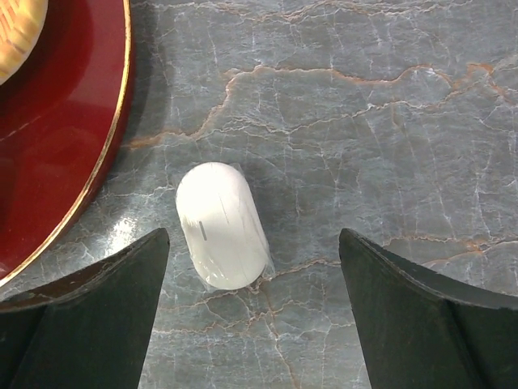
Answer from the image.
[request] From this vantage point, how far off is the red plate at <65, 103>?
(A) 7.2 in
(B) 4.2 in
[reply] (A) 7.2 in
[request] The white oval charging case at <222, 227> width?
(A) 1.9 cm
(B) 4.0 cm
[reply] (B) 4.0 cm
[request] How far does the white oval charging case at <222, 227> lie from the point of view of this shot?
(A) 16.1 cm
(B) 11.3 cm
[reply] (A) 16.1 cm
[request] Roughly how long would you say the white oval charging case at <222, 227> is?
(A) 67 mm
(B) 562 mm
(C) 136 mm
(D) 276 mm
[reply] (A) 67 mm
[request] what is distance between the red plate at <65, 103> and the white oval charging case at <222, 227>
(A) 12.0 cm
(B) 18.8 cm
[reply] (A) 12.0 cm
